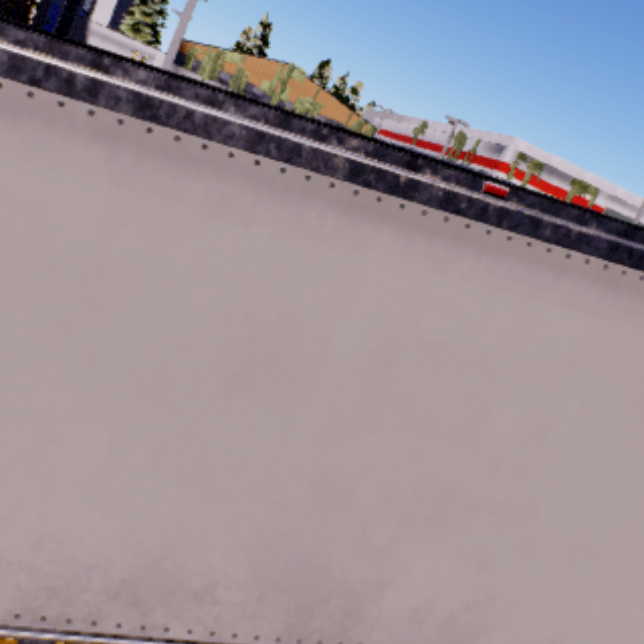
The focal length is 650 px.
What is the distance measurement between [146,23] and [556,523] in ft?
223

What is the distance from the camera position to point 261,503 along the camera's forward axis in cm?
343

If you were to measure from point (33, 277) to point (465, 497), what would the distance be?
250cm

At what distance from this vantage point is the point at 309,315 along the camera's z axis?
10.2 ft

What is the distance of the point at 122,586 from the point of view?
3407 mm

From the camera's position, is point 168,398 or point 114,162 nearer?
point 114,162

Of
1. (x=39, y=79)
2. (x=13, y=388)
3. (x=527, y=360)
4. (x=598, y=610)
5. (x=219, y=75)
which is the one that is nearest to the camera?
(x=39, y=79)

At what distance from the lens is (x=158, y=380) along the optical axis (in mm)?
3047

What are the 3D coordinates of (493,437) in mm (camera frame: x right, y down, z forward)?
(915, 581, 3633)

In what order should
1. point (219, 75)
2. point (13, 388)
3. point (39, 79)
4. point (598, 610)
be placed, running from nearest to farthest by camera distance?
point (39, 79) → point (13, 388) → point (598, 610) → point (219, 75)

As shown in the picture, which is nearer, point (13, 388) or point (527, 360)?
point (13, 388)

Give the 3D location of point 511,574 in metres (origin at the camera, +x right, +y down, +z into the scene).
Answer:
(1.08, 1.40, 4.02)

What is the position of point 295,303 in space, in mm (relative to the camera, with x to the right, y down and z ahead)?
(-127, -106, 3069)

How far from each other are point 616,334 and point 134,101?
2.76m

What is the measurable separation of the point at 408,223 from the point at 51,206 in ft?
5.25

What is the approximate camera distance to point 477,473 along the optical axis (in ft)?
12.1

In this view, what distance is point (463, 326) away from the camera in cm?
333

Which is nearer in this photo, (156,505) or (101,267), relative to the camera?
(101,267)

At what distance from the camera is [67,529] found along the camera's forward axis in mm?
3220

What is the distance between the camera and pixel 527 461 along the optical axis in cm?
375

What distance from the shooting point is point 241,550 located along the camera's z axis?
3.50m

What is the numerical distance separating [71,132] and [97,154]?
14cm

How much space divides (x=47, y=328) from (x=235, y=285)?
83 centimetres
